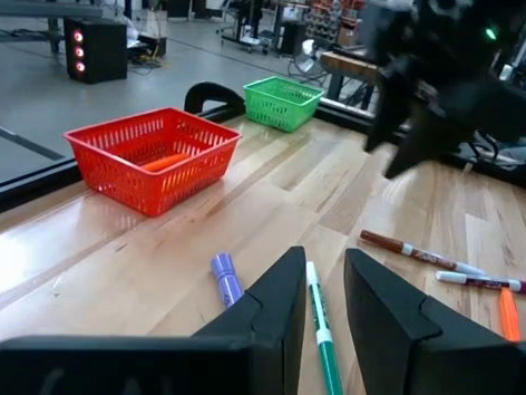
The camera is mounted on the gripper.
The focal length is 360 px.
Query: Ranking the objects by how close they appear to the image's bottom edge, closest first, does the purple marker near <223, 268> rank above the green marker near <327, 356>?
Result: no
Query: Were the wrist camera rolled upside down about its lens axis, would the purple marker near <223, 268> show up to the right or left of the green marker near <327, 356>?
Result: right
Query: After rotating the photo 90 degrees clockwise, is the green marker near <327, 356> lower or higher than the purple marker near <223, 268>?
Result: lower
